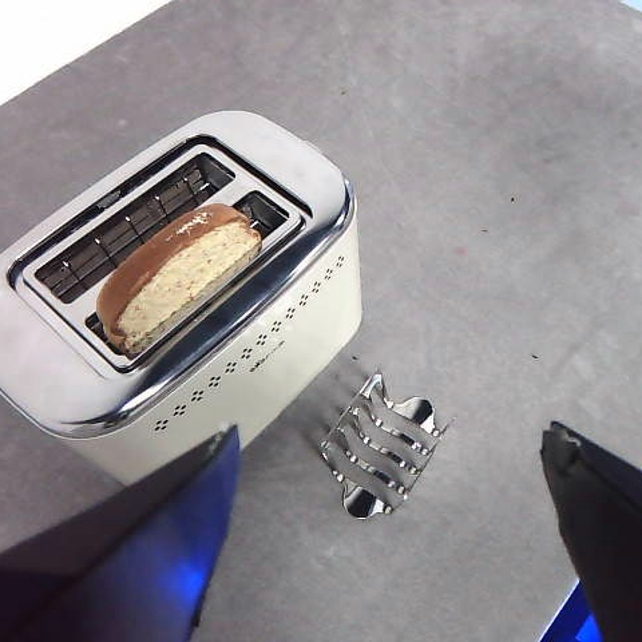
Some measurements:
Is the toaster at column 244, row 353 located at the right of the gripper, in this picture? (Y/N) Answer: N.
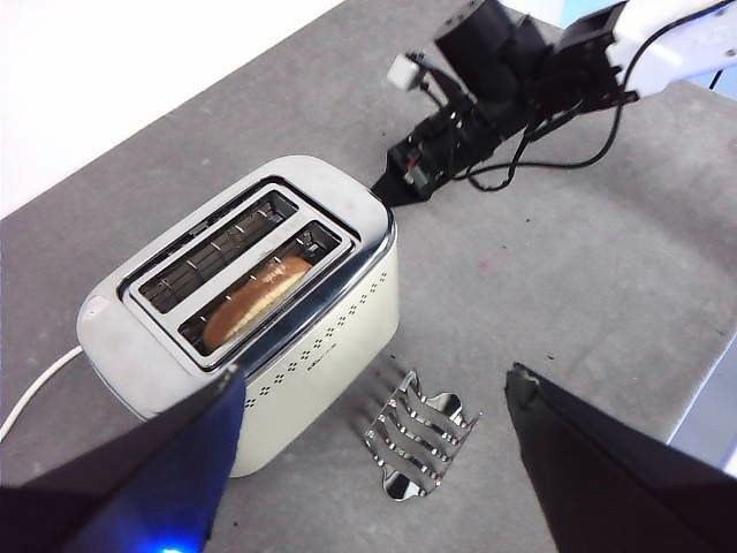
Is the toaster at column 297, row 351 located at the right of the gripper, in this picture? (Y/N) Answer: N.
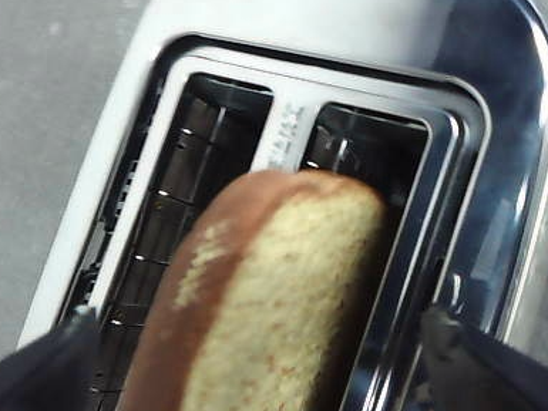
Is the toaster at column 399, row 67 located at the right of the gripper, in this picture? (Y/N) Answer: Y.
